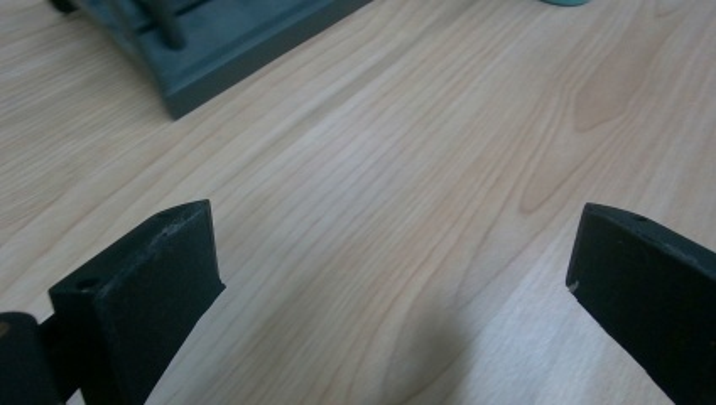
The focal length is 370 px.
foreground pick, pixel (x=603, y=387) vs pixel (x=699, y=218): pixel (x=603, y=387)
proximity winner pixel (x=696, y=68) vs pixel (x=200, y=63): pixel (x=200, y=63)
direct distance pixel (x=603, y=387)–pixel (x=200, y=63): 18.9 centimeters
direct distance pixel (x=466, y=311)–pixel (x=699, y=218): 11.4 centimeters
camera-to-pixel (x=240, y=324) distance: 11.7 centimeters
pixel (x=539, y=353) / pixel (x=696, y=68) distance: 19.7 centimeters
